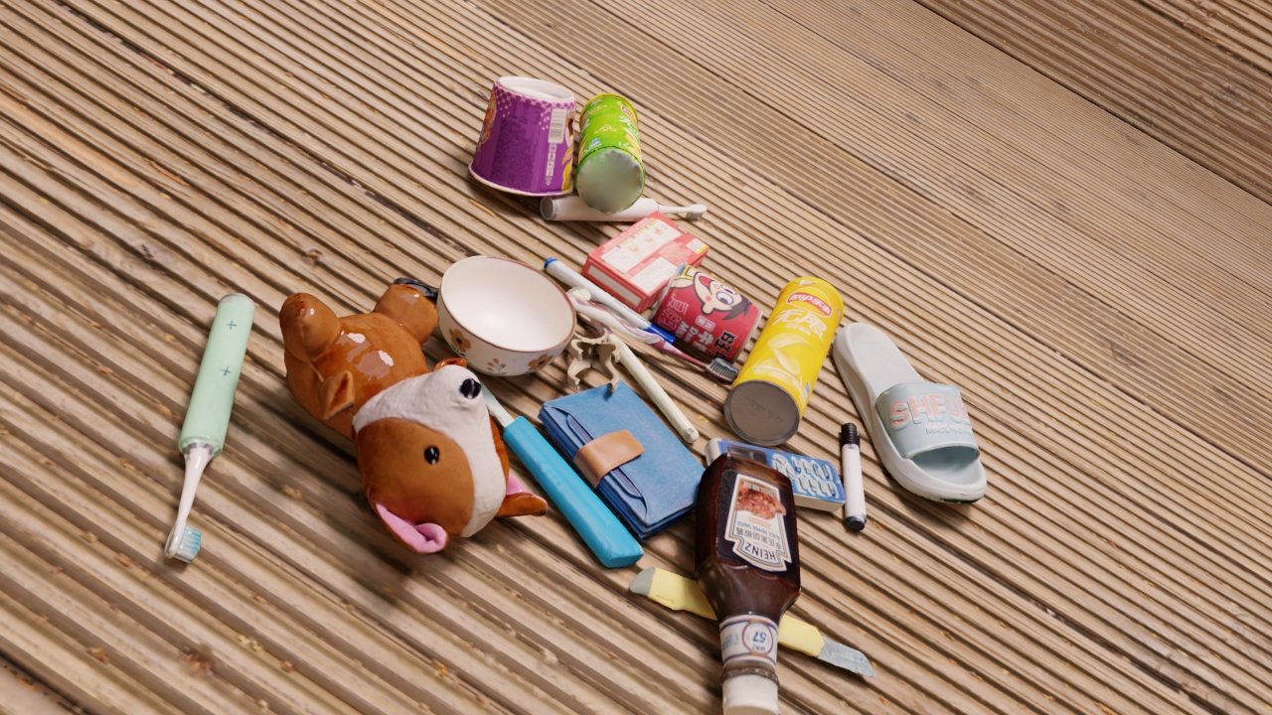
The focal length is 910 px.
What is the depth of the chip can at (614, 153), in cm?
100.0
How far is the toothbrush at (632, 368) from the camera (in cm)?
81.9
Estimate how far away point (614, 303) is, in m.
0.865
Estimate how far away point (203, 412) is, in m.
0.585
